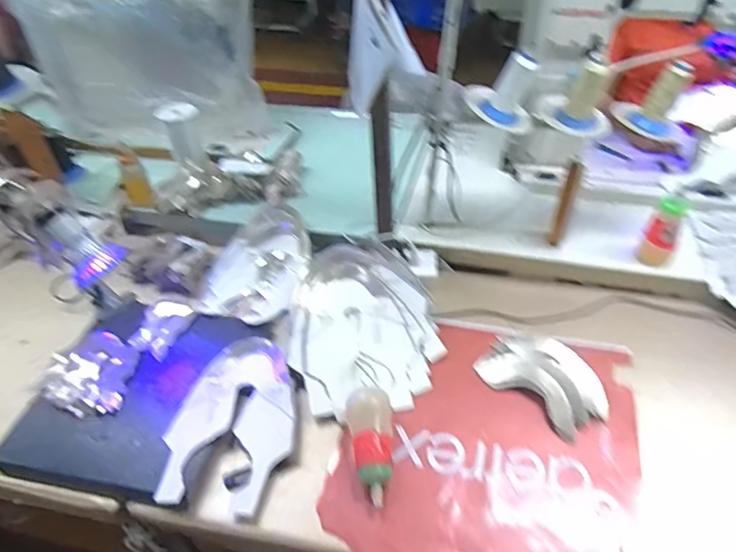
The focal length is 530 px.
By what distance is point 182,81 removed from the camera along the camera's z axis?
53.23 inches

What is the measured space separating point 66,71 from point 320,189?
0.71 m

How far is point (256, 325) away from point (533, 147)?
2.287 feet

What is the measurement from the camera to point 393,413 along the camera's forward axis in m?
0.78

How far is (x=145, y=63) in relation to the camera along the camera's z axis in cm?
131.6

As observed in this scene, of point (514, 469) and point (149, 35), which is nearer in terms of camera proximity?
point (514, 469)

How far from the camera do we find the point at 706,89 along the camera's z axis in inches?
40.28

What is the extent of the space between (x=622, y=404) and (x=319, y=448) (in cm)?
45.8

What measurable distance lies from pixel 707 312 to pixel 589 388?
0.28 m

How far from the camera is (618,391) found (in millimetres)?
796

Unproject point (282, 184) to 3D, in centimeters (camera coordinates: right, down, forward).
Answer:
(-18.2, -19.4, 113.5)

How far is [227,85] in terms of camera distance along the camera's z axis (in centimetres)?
123.9

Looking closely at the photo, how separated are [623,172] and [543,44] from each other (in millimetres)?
333

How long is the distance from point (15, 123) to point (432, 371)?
1067 millimetres

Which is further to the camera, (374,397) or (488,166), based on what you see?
(488,166)

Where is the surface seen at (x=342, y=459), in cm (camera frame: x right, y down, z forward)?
(-3.3, 24.9, 71.7)

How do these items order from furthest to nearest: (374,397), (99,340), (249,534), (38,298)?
(38,298)
(99,340)
(374,397)
(249,534)

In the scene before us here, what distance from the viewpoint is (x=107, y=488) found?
719 millimetres

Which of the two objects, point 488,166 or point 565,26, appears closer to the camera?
point 565,26

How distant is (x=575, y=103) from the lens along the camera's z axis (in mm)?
863

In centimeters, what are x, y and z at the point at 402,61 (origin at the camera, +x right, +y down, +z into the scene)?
(5.3, -32.3, 79.1)

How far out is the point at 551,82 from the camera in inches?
41.46

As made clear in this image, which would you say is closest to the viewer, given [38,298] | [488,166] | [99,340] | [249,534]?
[249,534]
